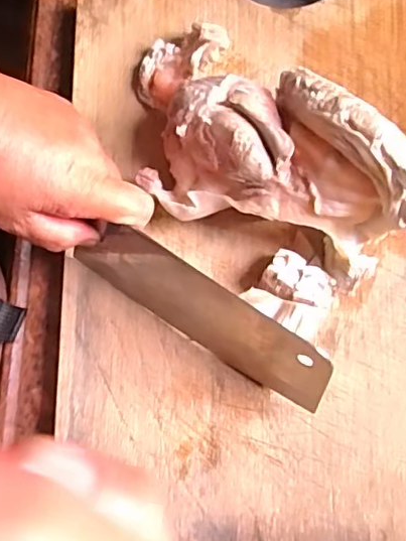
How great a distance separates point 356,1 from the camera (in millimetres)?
395

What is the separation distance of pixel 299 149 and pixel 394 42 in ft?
0.44

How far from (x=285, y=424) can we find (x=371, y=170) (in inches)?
6.30

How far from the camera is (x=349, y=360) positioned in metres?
0.36

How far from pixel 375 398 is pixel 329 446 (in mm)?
41

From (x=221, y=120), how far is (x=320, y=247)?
0.358 feet

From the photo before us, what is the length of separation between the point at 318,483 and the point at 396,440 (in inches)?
2.10

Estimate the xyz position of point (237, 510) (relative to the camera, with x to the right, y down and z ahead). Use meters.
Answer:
(0.020, 0.142, 0.338)

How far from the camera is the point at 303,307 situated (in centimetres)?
33.6

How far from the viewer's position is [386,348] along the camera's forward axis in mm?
358

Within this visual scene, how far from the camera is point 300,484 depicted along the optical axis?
1.122 ft

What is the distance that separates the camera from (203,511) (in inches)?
13.35

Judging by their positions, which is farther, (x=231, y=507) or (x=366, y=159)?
(x=231, y=507)

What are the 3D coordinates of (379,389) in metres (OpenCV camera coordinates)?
(0.109, 0.073, 0.353)

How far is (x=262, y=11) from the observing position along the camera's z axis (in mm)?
396

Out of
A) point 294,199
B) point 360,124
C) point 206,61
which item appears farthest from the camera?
point 206,61

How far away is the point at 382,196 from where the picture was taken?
0.30 meters

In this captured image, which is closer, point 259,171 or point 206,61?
point 259,171

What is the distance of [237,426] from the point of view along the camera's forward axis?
0.35 meters

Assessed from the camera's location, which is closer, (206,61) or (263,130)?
(263,130)

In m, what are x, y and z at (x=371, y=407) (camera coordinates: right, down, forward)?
(0.103, 0.084, 0.351)

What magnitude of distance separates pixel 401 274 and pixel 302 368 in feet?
0.34

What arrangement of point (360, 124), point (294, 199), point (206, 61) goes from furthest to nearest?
point (206, 61)
point (294, 199)
point (360, 124)
